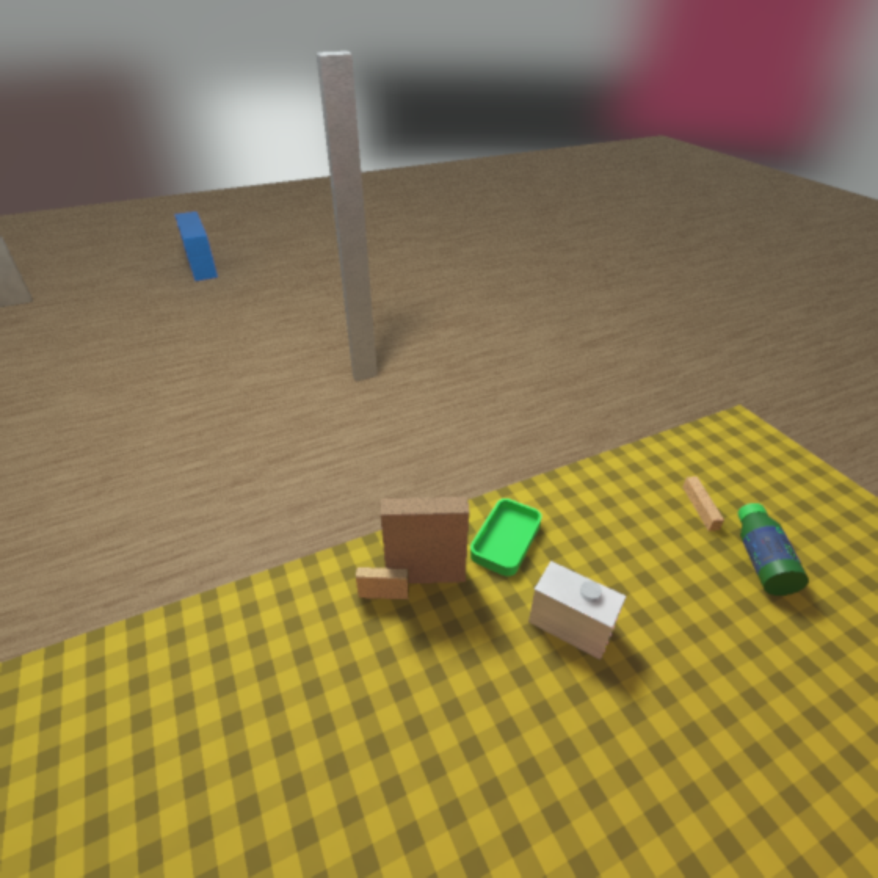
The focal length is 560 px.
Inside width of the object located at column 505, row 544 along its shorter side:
2.0 in
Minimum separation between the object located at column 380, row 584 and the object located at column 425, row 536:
0.2 in
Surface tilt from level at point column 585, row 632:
90 degrees
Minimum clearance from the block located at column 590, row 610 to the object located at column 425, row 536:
3.1 in
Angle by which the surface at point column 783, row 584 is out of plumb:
0 degrees
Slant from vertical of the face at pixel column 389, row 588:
0 degrees
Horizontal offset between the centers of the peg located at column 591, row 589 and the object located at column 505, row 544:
5.1 in
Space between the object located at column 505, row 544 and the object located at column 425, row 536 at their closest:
0.5 in
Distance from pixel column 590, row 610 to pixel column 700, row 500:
10.0 in
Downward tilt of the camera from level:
40 degrees
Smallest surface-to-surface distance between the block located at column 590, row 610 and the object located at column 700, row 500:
7.6 in
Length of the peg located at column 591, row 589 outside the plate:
0.3 in
